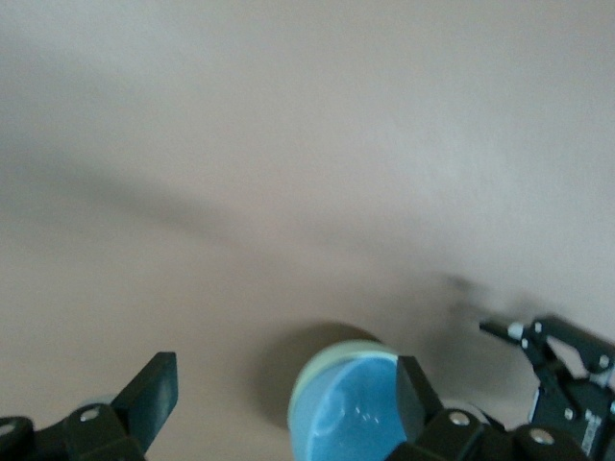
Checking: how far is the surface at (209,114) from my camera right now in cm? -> 30.2
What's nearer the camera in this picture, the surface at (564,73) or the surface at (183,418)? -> surface at (564,73)
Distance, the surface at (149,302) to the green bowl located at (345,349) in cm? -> 18.5
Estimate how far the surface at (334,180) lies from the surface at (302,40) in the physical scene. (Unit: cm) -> 11.5
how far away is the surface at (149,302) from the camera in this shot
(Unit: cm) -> 34.1
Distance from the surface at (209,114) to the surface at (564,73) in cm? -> 30.9
